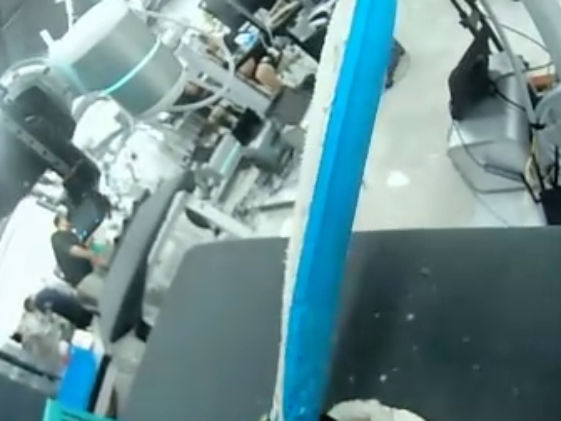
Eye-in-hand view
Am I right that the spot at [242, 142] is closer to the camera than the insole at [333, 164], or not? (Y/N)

N.

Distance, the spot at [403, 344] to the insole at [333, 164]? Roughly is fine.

In the real scene, the spot at [403, 344] and the insole at [333, 164] are separated by 17 centimeters, point to point.

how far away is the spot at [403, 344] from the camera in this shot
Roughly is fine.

From where the picture was taken, the spot at [403, 344] is about 20 centimeters away.

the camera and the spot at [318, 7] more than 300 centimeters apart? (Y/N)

N.

